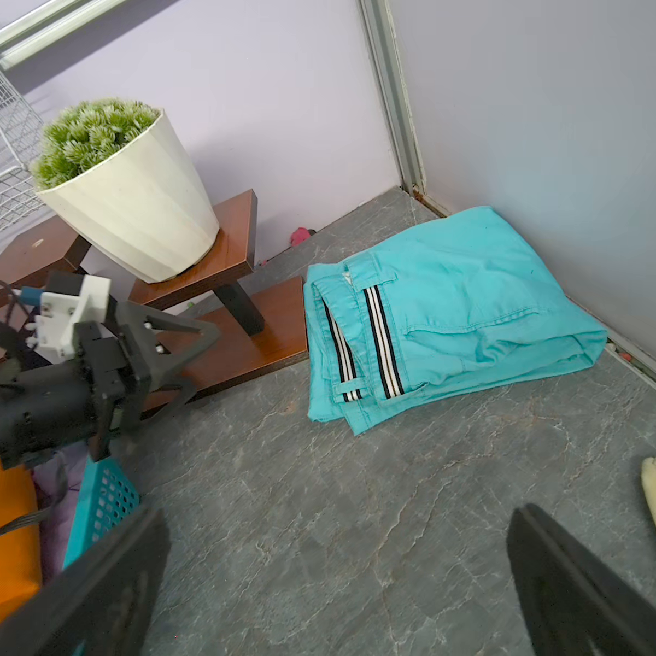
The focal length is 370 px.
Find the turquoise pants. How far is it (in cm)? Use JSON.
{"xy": [459, 306], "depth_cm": 41.0}
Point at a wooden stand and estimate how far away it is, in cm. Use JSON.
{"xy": [238, 347], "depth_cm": 52.7}
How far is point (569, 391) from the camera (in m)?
0.34
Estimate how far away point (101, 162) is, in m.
0.31
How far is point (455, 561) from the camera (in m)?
0.29
